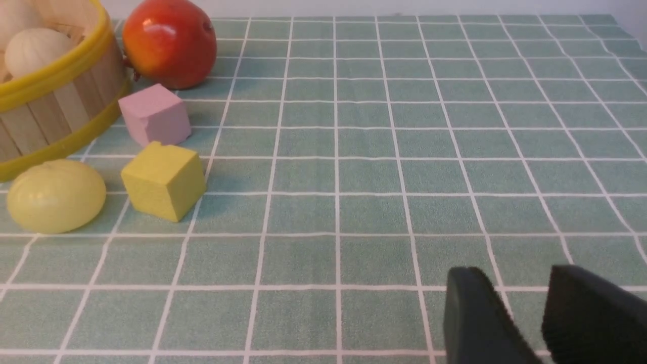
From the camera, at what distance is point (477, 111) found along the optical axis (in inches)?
15.97

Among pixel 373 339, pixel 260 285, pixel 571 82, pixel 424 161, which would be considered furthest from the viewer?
pixel 571 82

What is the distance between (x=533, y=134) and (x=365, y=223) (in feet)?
0.571

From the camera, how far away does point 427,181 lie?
0.340 metres

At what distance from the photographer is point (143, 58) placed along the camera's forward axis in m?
0.385

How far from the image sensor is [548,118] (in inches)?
15.64

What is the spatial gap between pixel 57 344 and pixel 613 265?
325mm

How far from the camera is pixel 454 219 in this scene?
12.28 inches

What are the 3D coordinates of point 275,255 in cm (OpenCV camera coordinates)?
(-3.6, 4.1, 29.0)

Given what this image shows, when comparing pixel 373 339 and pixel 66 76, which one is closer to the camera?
pixel 373 339

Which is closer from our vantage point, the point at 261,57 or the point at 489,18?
the point at 261,57

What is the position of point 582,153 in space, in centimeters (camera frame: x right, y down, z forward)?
(19.6, -2.9, 36.2)

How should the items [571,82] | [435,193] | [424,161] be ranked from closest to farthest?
[435,193], [424,161], [571,82]

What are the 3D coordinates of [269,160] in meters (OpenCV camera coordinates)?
(-0.050, -0.024, 0.358)

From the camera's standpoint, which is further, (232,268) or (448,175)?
(448,175)

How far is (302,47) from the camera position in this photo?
0.495 metres

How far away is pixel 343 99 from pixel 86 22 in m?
0.260

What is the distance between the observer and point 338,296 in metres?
0.268

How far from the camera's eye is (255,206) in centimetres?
32.2

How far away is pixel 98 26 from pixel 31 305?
0.222 meters

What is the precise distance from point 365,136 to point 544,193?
0.465ft

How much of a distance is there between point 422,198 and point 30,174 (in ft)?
0.844

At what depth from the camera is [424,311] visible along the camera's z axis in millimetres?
261
